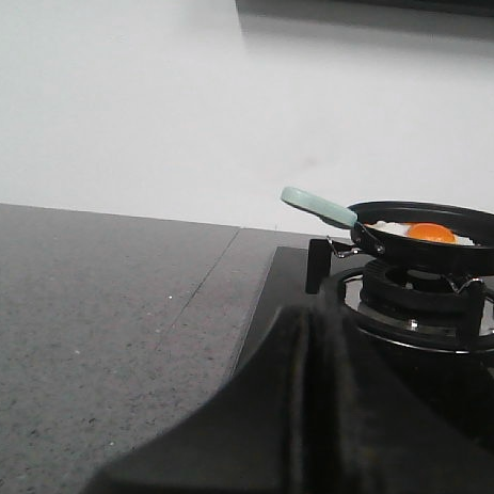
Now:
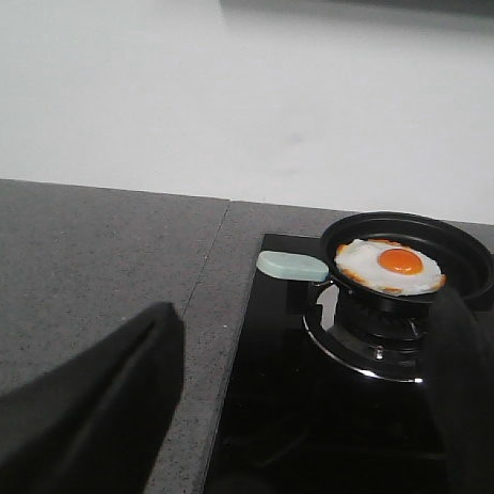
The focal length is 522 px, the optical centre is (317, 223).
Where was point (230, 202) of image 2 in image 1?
[241, 228]
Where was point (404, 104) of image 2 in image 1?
[419, 125]
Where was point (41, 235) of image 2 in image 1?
[39, 239]
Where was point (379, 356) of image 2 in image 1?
[414, 328]
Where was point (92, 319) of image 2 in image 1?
[88, 296]
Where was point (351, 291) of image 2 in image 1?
[380, 248]
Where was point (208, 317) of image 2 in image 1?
[218, 300]
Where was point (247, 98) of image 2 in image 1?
[262, 119]
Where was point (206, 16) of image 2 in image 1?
[226, 38]
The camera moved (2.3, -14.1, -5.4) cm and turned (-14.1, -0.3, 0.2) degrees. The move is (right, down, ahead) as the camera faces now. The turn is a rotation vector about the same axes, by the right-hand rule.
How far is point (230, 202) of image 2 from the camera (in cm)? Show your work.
In image 1: (241, 228)
Lens distortion: small
Corrected for the turn = (241, 228) rotated by (14.1, 0.3, -0.2) degrees = (241, 98)
Disparity in y = 98 − 202 = -104 px
Pixels from centre = 98 − 223 = -125 px
Depth = (focal length × move down − pixels from centre × move ahead) / disparity = (522 × (-14.1) − (-125) × (-5.4)) / (-104) = (-7360.2 − 675) / (-104) = -8035.2 / (-104) = 77.3 cm
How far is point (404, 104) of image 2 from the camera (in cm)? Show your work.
In image 1: (419, 125)
Lens distortion: small
Corrected for the turn = (419, 125) rotated by (14.1, 0.3, -0.2) degrees = (430, -18)
Disparity in y = -18 − 104 = -122 px
Pixels from centre = -18 − 223 = -241 px
Depth = (focal length × move down − pixels from centre × move ahead) / disparity = (522 × (-14.1) − (-241) × (-5.4)) / (-122) = (-7360.2 − 1301.4) / (-122) = -8661.6 / (-122) = 71.0 cm
